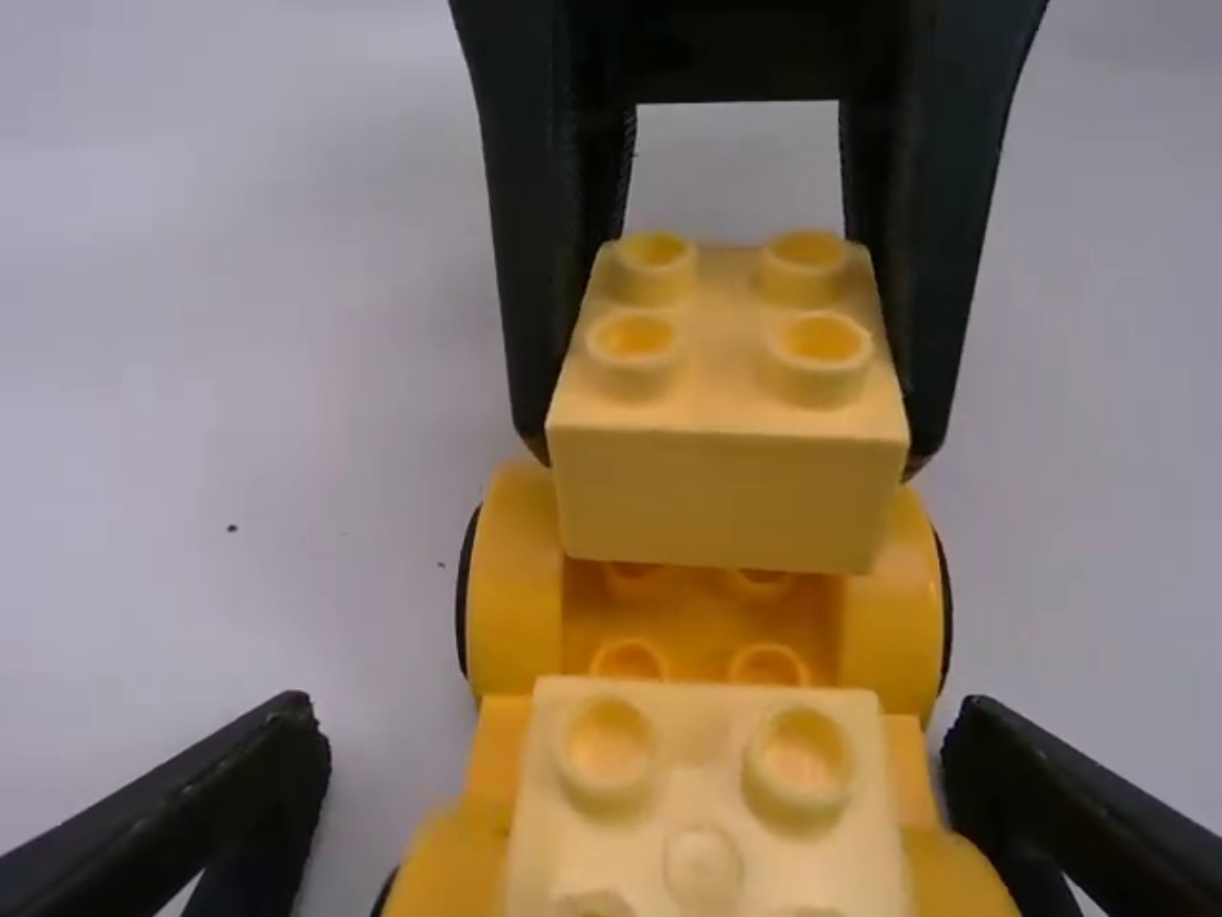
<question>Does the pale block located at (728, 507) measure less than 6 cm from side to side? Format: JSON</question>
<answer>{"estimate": true}</answer>
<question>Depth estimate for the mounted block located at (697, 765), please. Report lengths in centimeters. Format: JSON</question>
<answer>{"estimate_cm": 6.5}</answer>
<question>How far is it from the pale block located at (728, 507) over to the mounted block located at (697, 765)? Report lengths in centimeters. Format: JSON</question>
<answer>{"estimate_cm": 2.4}</answer>
